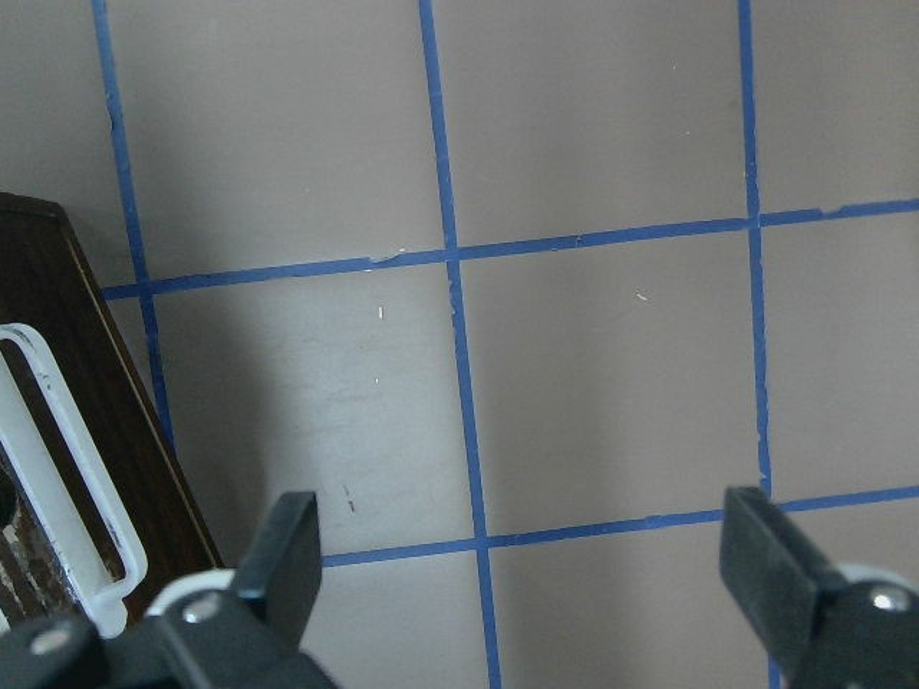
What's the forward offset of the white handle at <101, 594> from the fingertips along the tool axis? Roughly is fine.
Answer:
Looks like 19 cm.
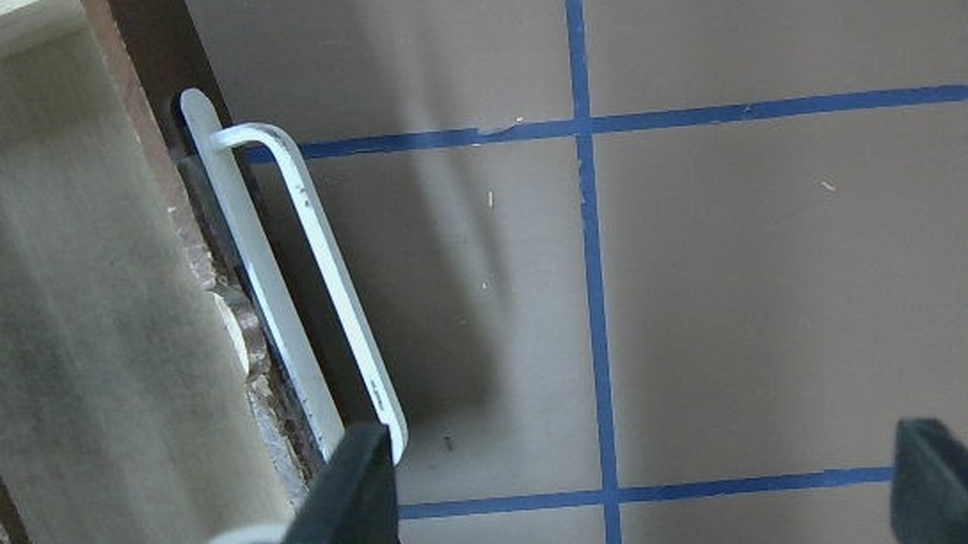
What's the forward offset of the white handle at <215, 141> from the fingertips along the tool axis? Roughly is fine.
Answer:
Looks like 19 cm.
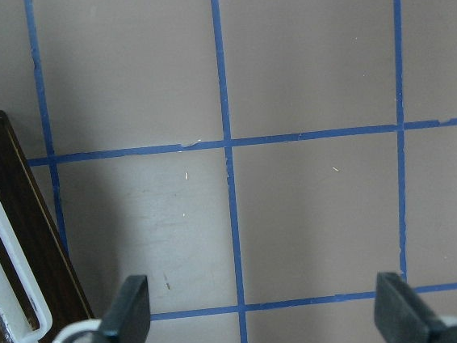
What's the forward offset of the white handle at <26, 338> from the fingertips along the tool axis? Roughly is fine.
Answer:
Looks like 18 cm.
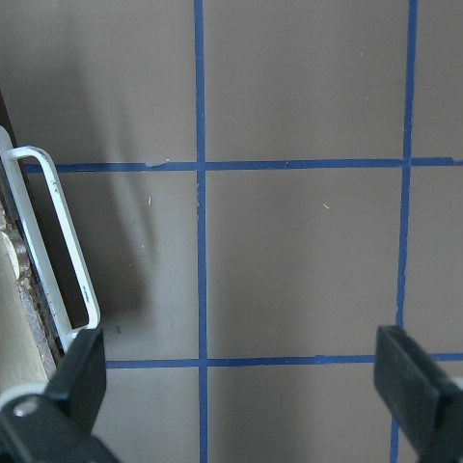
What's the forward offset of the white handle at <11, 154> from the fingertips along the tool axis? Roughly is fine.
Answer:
Looks like 21 cm.
